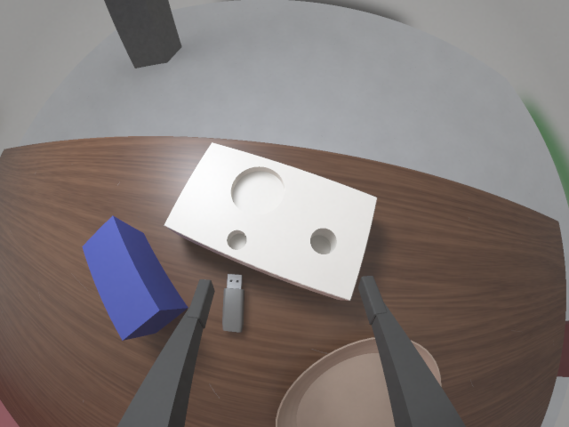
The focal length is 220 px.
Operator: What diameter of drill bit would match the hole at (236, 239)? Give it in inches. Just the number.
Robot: 0.6
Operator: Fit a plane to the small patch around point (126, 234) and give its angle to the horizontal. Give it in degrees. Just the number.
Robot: 90
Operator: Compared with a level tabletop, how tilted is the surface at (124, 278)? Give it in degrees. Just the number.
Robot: 0
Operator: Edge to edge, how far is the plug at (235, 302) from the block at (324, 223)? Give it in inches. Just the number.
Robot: 0.3
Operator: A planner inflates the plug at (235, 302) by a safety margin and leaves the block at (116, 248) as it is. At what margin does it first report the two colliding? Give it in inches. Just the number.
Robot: 1.3
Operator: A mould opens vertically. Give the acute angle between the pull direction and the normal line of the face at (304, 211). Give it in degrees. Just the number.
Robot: 0
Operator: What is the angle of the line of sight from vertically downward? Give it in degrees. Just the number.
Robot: 21
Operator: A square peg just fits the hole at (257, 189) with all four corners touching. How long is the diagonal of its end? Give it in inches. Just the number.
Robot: 1.7
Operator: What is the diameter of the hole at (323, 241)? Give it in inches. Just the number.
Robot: 0.8
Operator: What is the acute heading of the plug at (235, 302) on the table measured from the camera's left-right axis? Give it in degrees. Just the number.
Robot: 89
